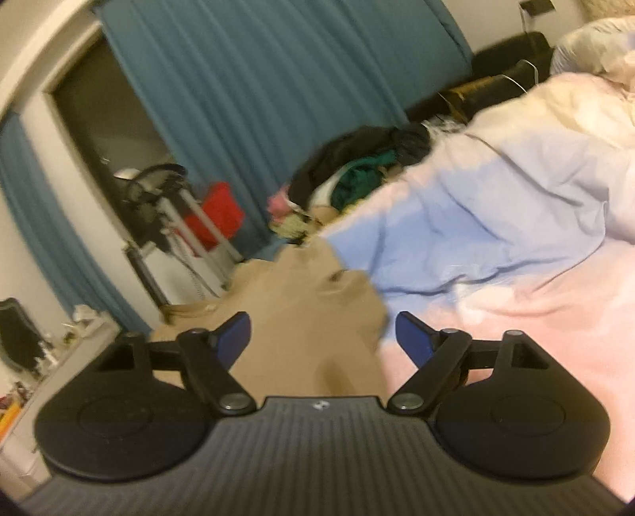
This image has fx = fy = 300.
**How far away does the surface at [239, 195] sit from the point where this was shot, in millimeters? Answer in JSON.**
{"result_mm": 1401}

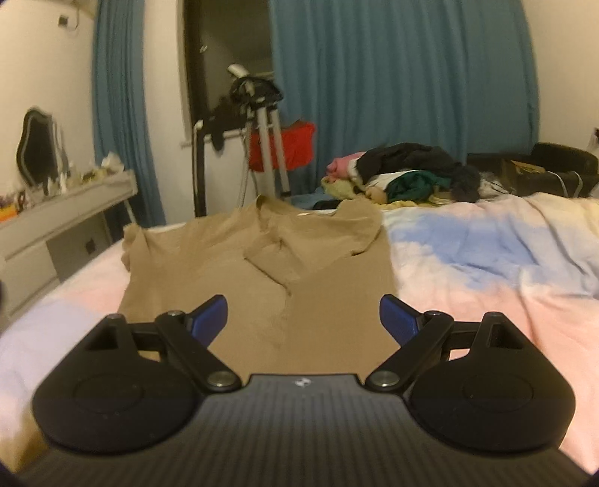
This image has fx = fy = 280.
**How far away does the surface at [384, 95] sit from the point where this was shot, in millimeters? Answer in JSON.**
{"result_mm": 1382}

